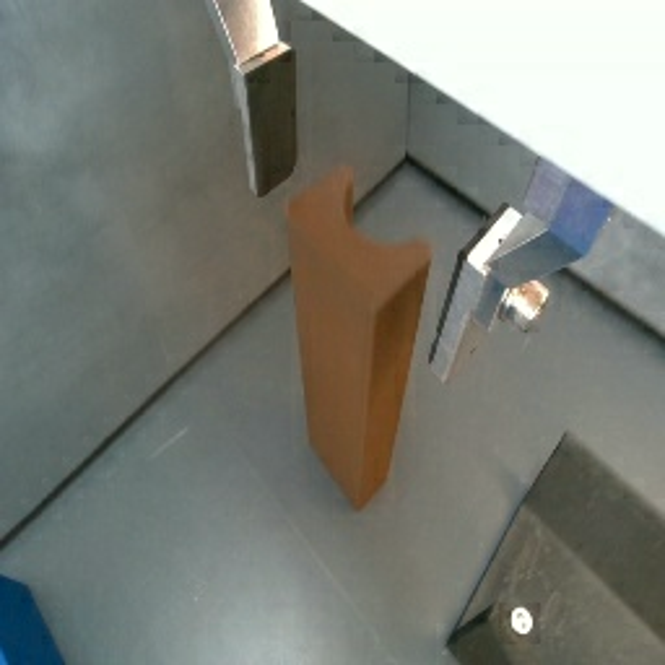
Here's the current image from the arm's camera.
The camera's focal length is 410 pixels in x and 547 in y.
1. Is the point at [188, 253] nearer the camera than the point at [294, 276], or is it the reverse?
the point at [294, 276]
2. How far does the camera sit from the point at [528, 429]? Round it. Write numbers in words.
twenty-seven centimetres
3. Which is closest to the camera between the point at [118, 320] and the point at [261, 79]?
the point at [261, 79]
